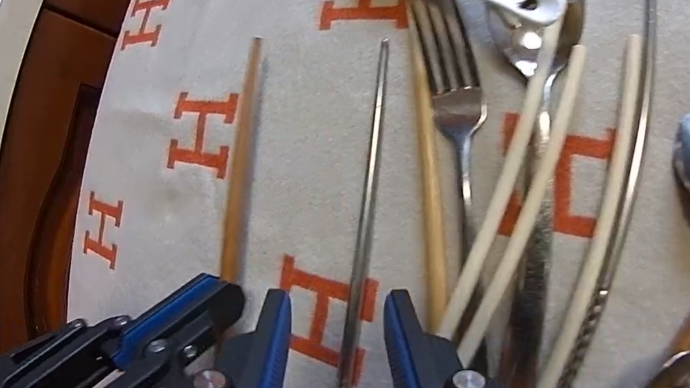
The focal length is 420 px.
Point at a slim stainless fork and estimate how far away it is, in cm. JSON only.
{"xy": [458, 102], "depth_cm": 15.1}
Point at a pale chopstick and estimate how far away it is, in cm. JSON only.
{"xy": [630, 86], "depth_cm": 12.0}
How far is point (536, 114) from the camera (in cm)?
13.5
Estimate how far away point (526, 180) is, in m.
0.138
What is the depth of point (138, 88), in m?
0.248
